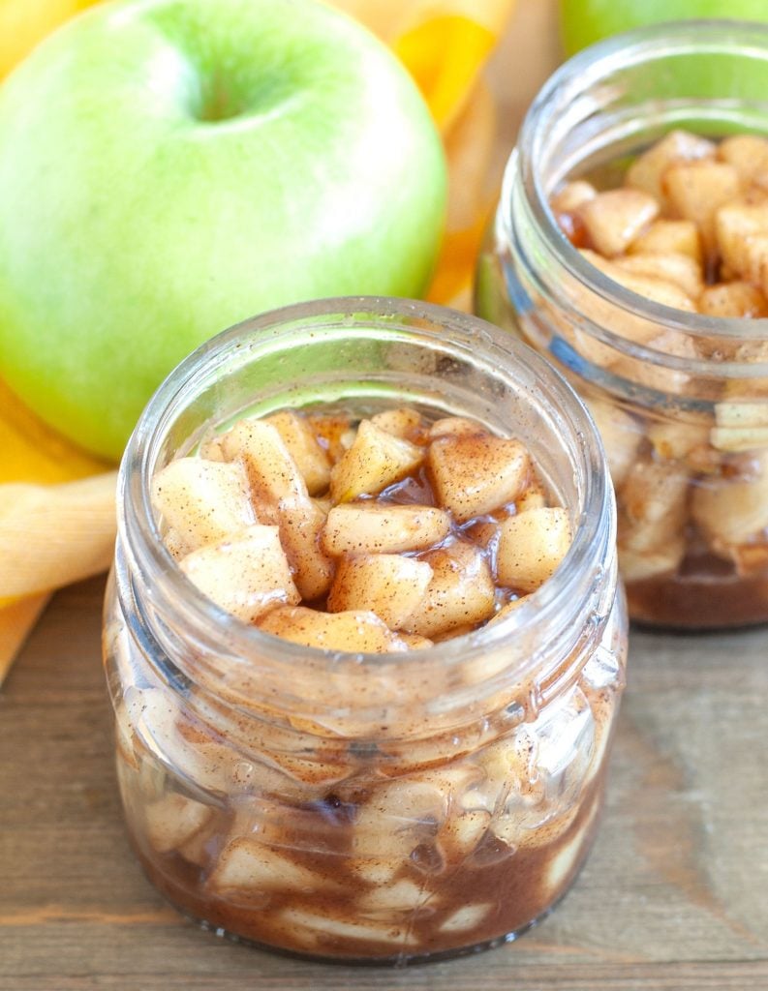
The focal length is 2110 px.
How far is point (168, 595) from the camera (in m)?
0.290
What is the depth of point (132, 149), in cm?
35.4
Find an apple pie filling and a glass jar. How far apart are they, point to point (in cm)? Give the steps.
Apple pie filling: pixel (359, 733), depth ≈ 28.8 cm
Glass jar: pixel (367, 735), depth ≈ 28.8 cm
Offset in the image plane ≈ 0.1 cm
Depth offset = 28.8 − 28.8 = 0.0 cm
Total distance = √(offset in the image plane² + depth offset²) = √(0.1² + 0.0²) = 0.1 cm
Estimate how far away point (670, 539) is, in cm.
36.2
